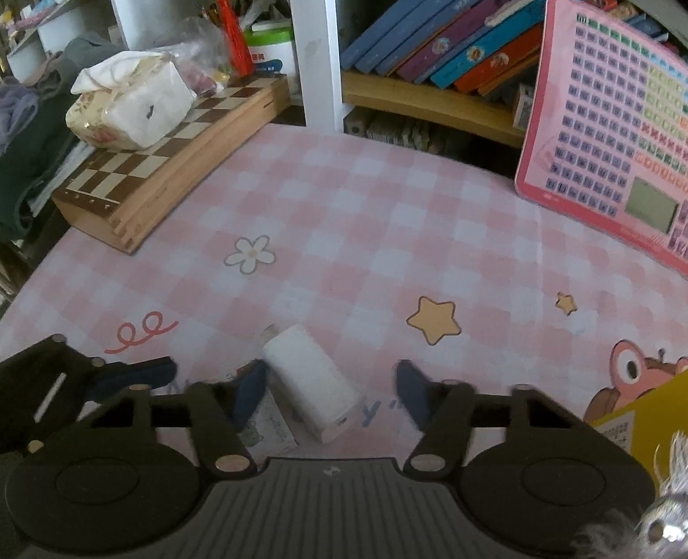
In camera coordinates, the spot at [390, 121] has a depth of 37.1 cm.
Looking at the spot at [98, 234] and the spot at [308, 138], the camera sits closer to the spot at [98, 234].
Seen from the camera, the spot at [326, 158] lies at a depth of 31.7 cm.
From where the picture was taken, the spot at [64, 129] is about 28.0 cm away.
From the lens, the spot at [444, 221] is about 26.2 cm away.
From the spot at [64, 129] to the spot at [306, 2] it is 33.4 cm.
